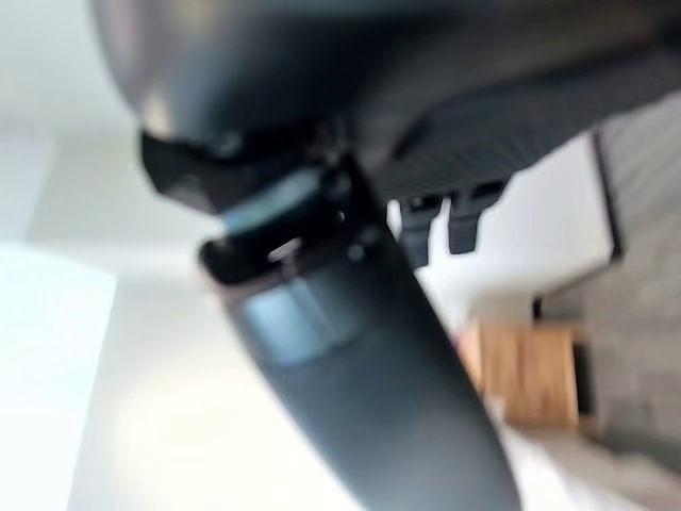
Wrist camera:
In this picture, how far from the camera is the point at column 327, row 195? 6.8 centimetres
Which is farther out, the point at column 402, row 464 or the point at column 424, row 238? the point at column 424, row 238
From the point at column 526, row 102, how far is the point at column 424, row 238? 9.4 centimetres
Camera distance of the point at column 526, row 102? 6.5 centimetres
